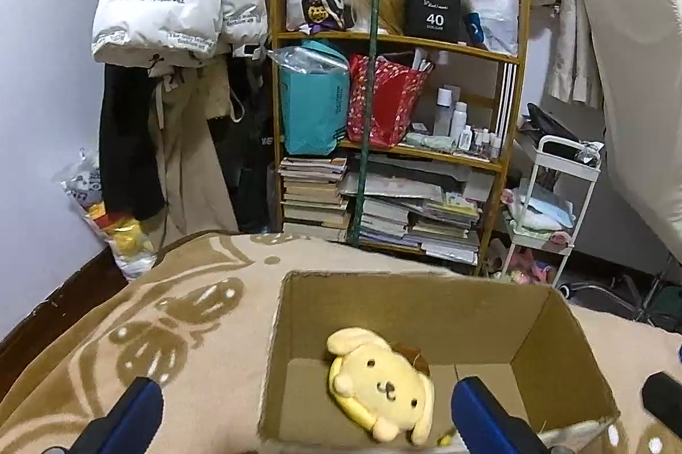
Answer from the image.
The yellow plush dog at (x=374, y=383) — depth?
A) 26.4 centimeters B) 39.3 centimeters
A
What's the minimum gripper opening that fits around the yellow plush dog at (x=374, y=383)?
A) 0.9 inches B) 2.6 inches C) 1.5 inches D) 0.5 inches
B
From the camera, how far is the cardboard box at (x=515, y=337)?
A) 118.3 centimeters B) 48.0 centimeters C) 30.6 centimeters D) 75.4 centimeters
C
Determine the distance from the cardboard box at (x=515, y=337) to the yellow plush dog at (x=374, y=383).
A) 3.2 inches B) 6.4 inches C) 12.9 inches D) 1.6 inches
B
